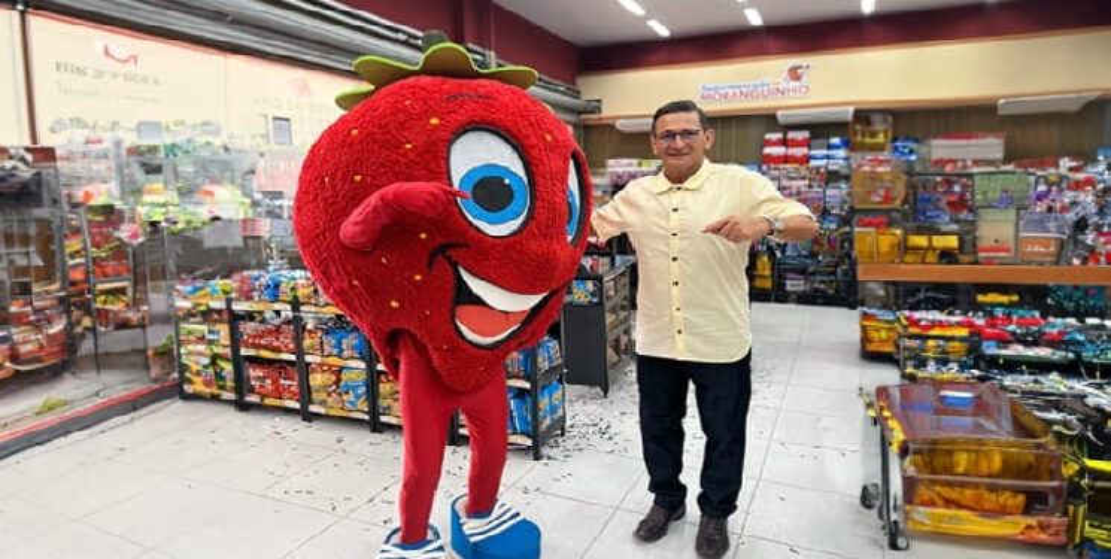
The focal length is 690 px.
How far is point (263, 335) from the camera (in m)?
4.121
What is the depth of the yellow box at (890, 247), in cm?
513.3
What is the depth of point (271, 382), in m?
4.152
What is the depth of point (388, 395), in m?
3.812
